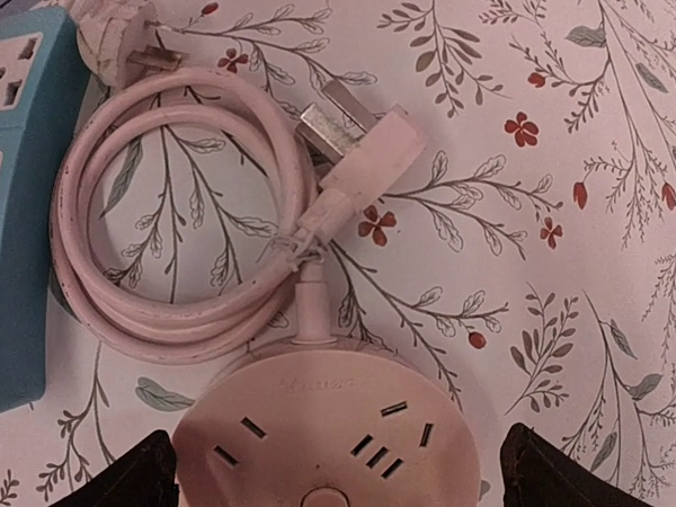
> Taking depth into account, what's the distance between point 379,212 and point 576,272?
9.1 cm.
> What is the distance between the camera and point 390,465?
10.1 cm.
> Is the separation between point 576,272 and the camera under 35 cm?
Yes.
